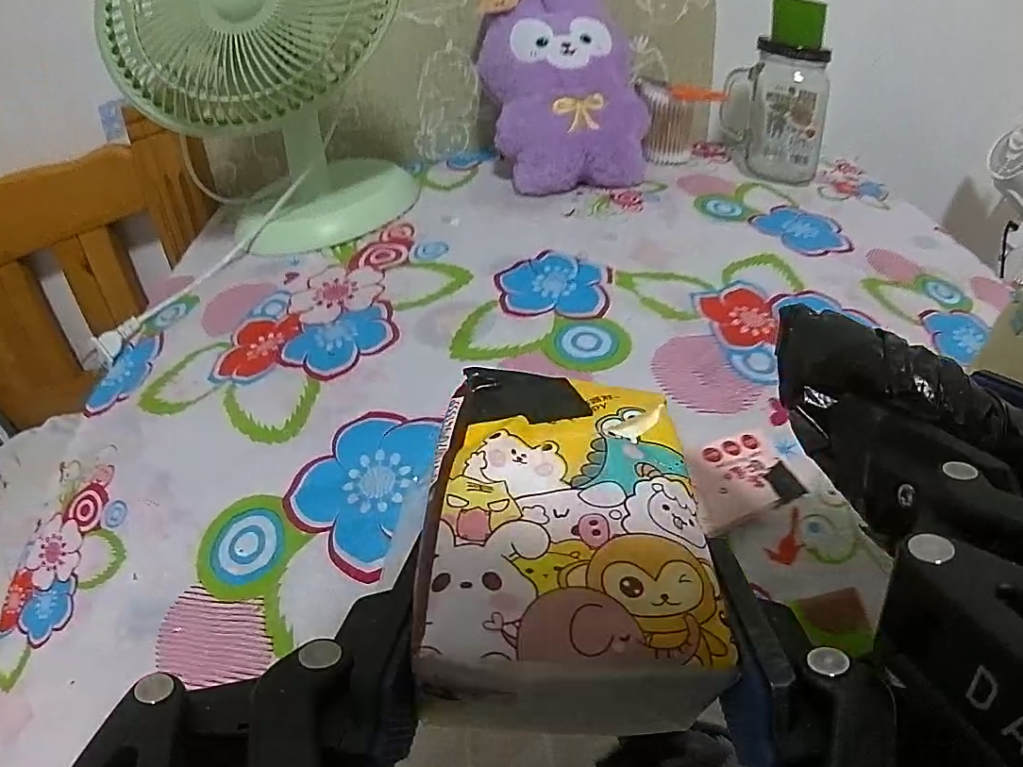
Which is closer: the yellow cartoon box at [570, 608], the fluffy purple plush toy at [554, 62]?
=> The yellow cartoon box is in front.
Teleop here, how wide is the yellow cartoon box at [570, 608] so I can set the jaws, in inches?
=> Looks like 1.8 in.
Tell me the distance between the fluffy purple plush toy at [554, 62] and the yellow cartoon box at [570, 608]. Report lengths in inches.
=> I get 18.6 in.
